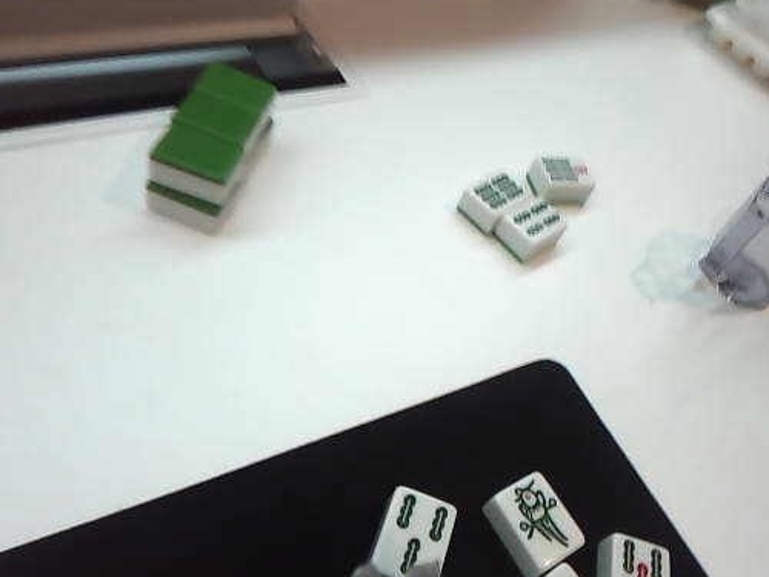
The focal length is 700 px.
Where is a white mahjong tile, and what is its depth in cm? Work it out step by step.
Location: (537, 530)
Opposite edges: (509, 487), (558, 561)
Apparent size = sqrt((558 - 509)^2 + (561 - 487)^2) = 89 px
Real size: about 4.3 cm
Distance = focal length * real size / apparent size = 700 * 4.3 / 89 = 33.8 cm
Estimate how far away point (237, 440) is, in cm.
35.8
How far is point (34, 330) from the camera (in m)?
0.36
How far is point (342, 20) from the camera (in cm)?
61.2
